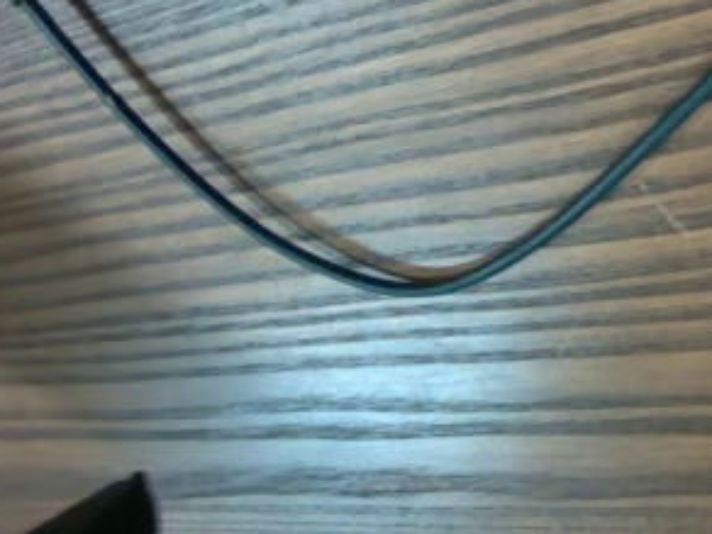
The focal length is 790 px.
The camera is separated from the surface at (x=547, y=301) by 18.5 cm.
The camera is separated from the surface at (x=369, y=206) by 19.6 cm.
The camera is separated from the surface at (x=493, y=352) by 19.8 cm.
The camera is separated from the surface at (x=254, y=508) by 26.6 cm.
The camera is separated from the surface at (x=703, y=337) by 17.0 cm.
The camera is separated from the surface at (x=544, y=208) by 17.5 cm.
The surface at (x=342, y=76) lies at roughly 18.5 cm from the camera.
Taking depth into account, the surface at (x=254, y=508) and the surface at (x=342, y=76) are 14.9 cm apart.
